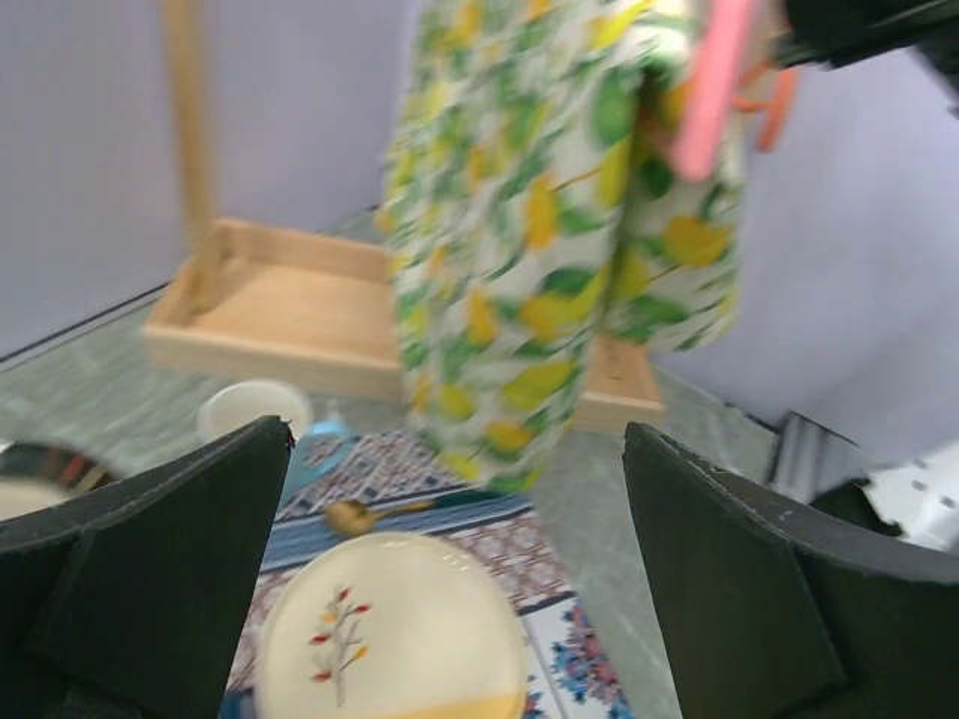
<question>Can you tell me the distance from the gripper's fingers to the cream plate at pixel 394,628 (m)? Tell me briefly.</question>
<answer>Approximately 0.383 metres.</answer>
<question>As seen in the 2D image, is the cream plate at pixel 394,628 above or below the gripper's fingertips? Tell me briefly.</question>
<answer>The cream plate at pixel 394,628 appears below the gripper's fingertips in the 2D image.</answer>
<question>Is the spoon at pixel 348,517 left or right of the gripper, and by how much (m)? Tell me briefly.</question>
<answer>Just about 0.111 metres to the left.</answer>
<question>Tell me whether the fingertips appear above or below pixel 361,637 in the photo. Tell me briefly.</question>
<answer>In the photo, the fingertips are above pixel 361,637.</answer>
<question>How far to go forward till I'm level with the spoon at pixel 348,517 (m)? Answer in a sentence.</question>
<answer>It's 0.143 metres.</answer>
